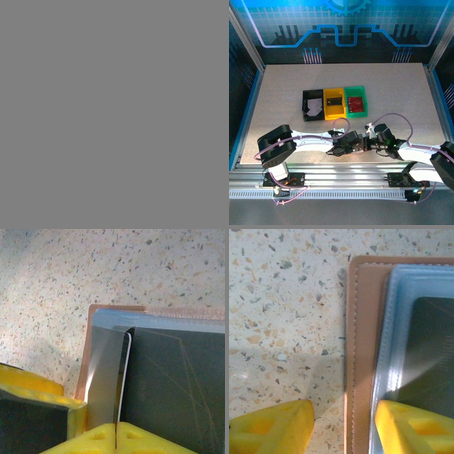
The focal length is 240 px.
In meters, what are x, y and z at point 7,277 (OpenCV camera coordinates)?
(-0.124, -0.076, 0.281)

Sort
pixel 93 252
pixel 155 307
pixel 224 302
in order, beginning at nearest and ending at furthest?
pixel 224 302
pixel 155 307
pixel 93 252

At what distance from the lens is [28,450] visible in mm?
102

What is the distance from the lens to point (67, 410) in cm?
11.1

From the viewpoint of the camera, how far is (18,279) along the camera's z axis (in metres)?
0.258

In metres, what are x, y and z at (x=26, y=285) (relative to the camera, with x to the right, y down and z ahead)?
(-0.088, -0.057, 0.242)

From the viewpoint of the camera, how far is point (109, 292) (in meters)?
0.160

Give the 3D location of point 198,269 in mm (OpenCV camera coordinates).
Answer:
(43, -36, 119)

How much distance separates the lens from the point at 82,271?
7.24 inches

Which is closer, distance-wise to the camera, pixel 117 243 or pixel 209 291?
pixel 209 291

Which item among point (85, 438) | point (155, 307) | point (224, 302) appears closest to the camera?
point (85, 438)

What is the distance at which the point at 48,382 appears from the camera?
0.558ft

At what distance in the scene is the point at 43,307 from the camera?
0.701 feet

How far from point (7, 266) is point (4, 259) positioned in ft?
0.049

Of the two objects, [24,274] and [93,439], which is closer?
[93,439]

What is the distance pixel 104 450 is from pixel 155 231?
12.5cm

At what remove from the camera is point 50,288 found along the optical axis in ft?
0.691

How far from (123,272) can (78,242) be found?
64 millimetres

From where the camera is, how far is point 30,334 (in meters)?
0.222

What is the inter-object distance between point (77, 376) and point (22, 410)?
70 mm

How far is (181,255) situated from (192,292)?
0.88 inches

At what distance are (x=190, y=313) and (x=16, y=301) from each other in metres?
0.198

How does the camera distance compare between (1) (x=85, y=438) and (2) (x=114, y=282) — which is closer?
(1) (x=85, y=438)
